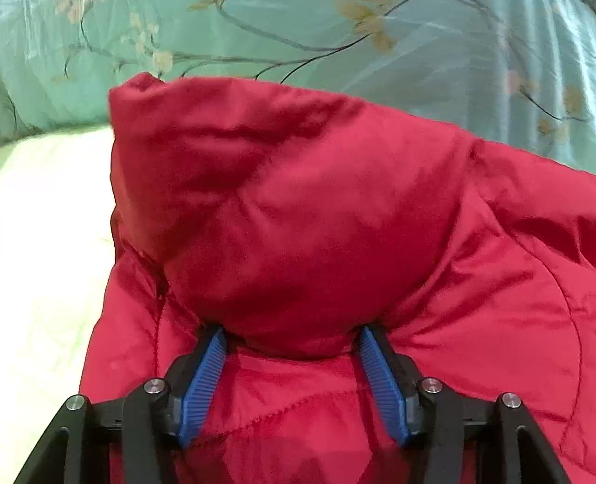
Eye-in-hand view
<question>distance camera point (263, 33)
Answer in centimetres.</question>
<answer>17.3 cm from the camera.</answer>
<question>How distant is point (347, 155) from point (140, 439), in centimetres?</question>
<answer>Close to 10.1 cm.</answer>
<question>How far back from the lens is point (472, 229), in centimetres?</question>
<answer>Maybe 11.6 cm.</answer>
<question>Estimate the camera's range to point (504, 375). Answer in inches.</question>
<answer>About 3.6 in.</answer>
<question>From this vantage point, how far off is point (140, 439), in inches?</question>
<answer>Looks like 1.9 in.</answer>
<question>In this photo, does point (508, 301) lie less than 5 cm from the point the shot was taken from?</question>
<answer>nope</answer>
